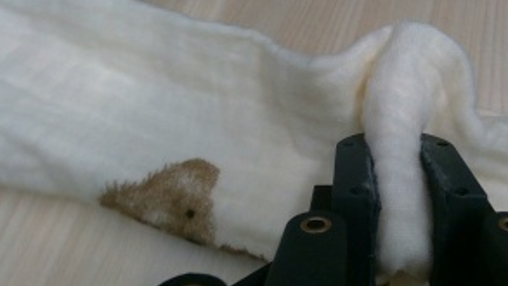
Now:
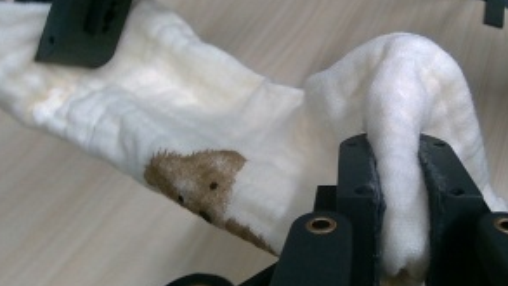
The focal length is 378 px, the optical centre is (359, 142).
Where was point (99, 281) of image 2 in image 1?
out of view
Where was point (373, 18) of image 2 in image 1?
out of view
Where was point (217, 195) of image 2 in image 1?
moved
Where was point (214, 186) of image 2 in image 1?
moved
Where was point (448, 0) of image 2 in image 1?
out of view
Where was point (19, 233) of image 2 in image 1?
out of view
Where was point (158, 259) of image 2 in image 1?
out of view
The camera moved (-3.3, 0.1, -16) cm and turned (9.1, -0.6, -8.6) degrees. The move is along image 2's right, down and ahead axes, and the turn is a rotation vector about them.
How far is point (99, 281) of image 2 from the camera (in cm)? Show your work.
Match in image 1: out of view, so can't triangulate
Estimated depth ≈ 22.1 cm
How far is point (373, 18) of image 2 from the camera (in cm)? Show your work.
Match in image 1: out of view, so can't triangulate
Estimated depth ≈ 38.0 cm
